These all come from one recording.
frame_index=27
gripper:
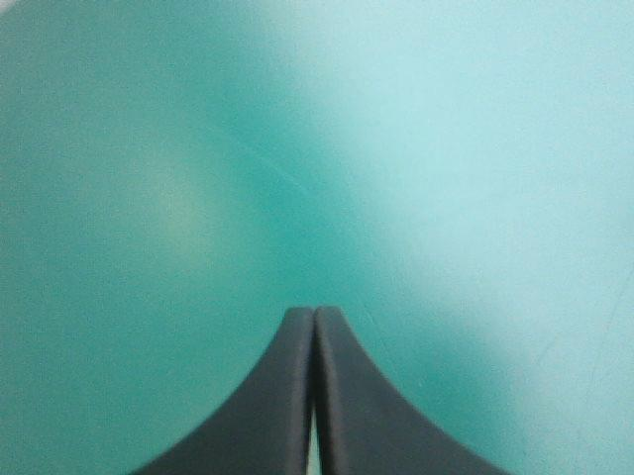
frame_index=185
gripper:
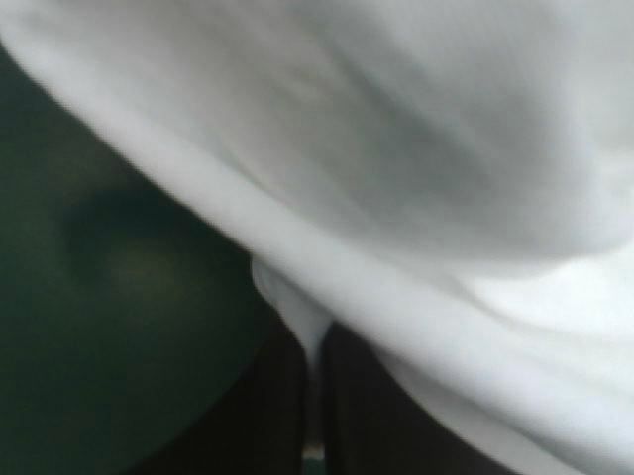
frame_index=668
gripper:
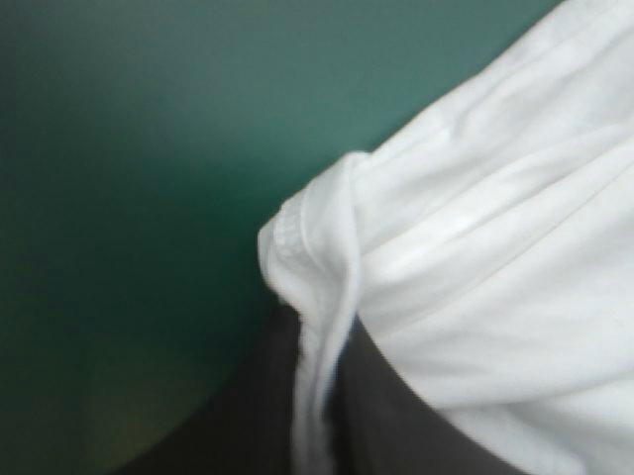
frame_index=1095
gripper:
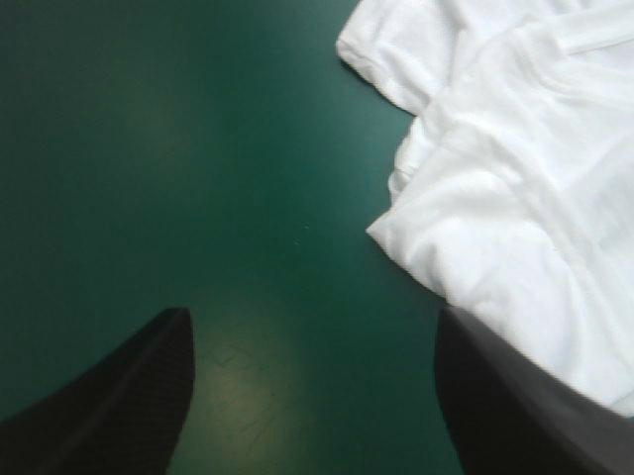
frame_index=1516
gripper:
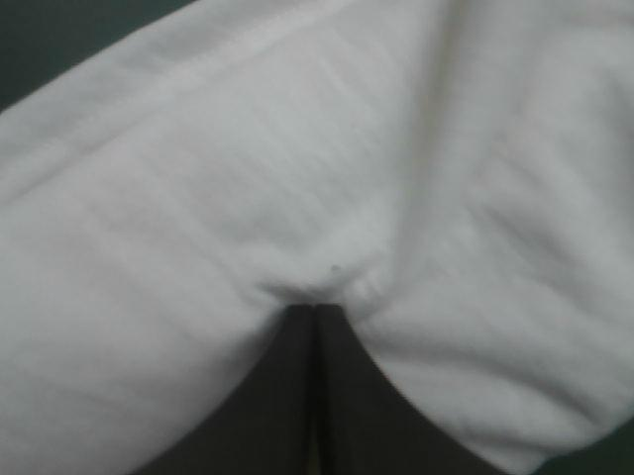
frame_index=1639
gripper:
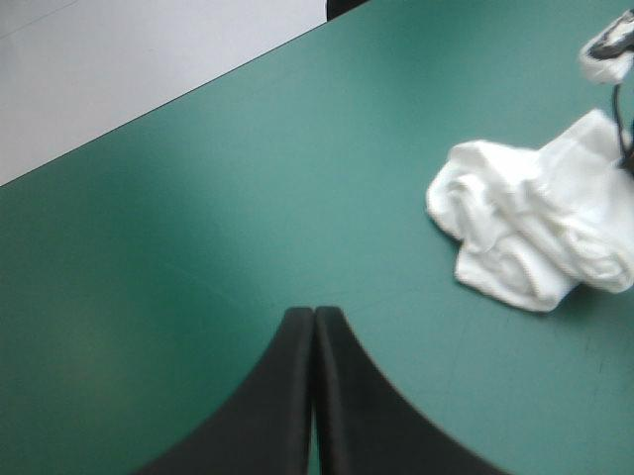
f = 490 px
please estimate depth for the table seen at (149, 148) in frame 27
416 mm.
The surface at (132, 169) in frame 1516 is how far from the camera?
110 mm.
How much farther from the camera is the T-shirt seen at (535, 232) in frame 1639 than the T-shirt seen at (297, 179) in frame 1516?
340 mm.
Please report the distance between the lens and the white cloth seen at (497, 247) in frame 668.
120 mm.
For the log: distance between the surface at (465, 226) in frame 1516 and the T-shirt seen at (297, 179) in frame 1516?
46 mm.
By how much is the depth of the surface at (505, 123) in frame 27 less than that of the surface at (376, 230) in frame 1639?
181 mm.
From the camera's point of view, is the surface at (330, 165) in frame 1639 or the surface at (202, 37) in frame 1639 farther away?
The surface at (202, 37) in frame 1639.
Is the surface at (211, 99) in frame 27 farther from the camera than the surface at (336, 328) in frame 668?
Yes.
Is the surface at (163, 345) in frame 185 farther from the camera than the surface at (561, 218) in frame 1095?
No.
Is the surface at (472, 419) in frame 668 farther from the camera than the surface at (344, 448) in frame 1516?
Yes.
